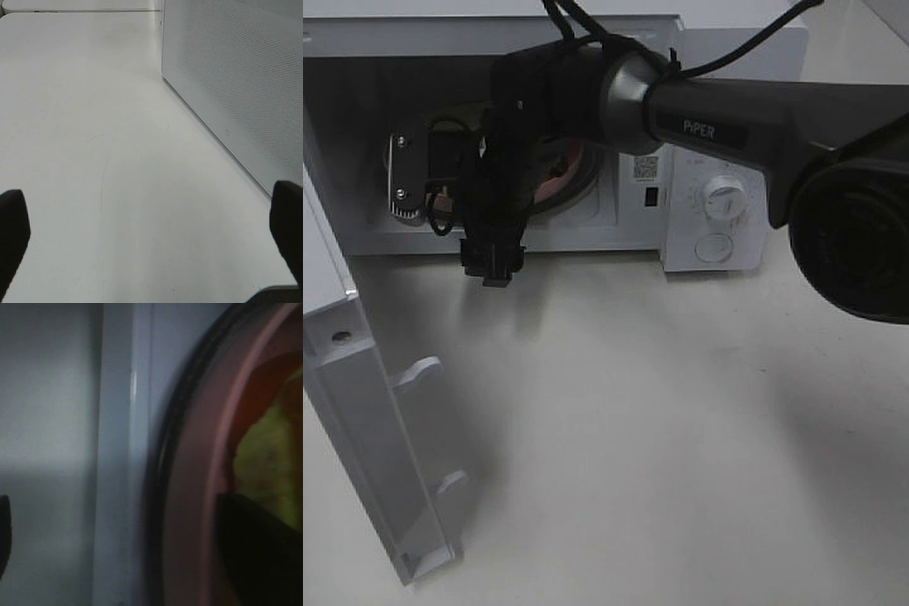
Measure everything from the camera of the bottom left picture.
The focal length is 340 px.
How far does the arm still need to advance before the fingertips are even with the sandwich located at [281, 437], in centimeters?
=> Approximately 1.7 cm.
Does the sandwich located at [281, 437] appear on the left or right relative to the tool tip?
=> right
